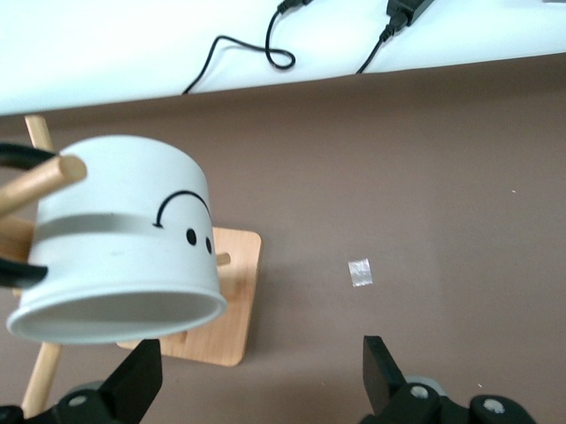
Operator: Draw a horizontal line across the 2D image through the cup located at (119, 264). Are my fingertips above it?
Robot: no
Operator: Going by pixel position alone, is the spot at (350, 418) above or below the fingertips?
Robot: below
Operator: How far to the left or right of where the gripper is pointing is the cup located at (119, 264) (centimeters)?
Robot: left by 5.2cm
